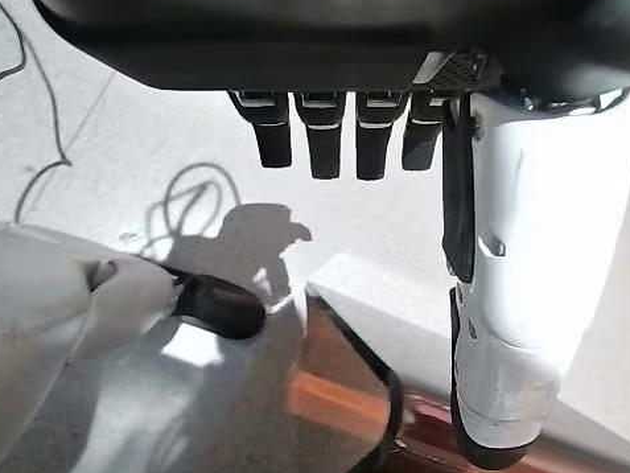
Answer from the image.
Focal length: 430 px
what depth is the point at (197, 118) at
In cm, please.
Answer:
Approx. 58.6 centimeters.
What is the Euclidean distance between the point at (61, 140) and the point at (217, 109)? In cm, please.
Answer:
Approx. 18.9 centimeters.
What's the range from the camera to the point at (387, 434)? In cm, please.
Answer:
Approx. 21.0 centimeters.
